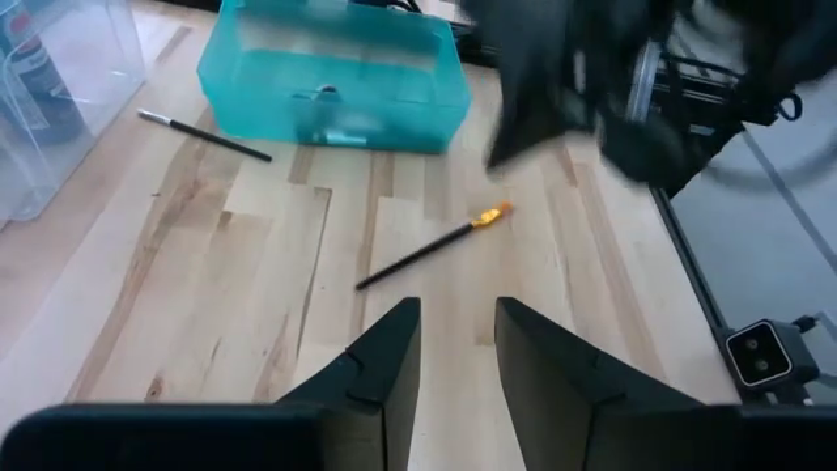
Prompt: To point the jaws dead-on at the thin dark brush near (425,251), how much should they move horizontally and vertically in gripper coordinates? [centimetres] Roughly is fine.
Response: left: 1 / down: 8

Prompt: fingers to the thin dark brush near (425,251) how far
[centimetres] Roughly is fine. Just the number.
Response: 27

